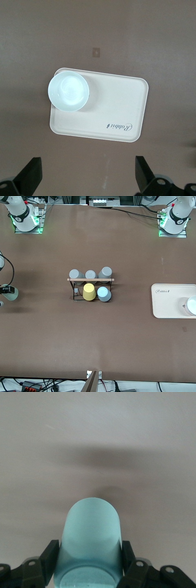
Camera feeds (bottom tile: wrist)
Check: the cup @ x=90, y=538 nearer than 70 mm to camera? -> no
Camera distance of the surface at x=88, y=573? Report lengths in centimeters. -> 11.4 cm
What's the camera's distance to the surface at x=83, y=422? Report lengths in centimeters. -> 24.9 cm
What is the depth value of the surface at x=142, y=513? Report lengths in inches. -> 11.6 in
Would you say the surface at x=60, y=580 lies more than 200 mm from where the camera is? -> no
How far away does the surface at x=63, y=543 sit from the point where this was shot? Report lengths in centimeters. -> 13.9 cm
